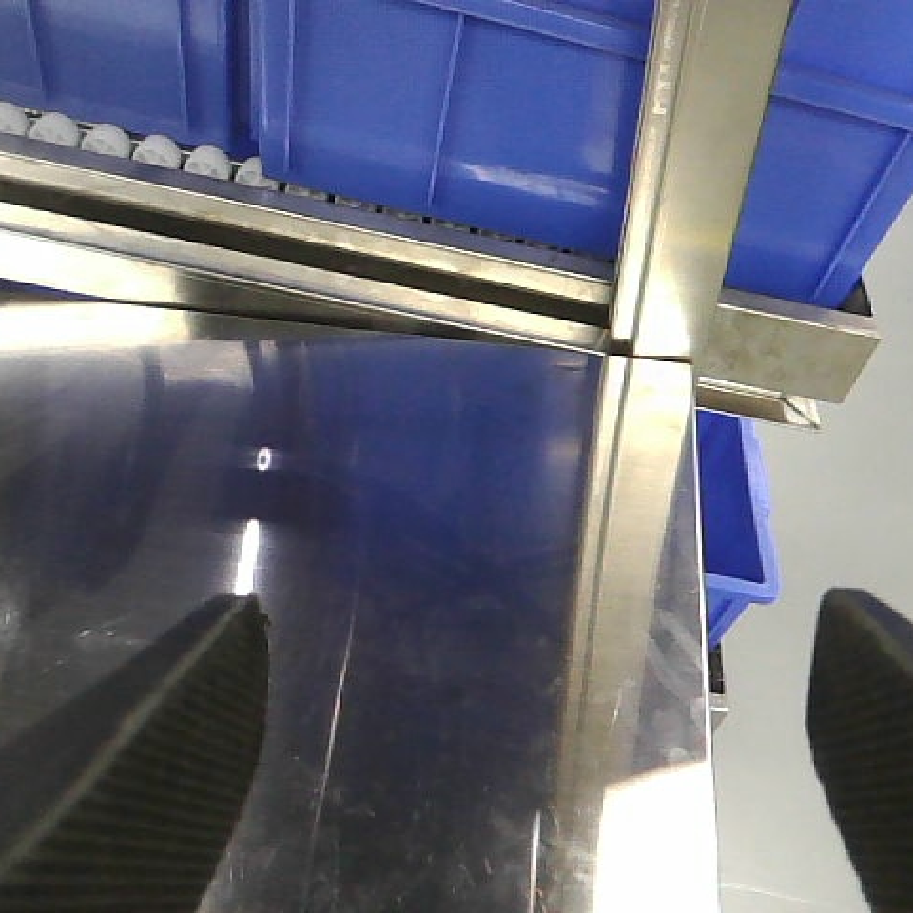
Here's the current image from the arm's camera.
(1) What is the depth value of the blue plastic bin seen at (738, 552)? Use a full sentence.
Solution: In this image, the depth of the blue plastic bin seen at (738, 552) is roughly 101.7 cm.
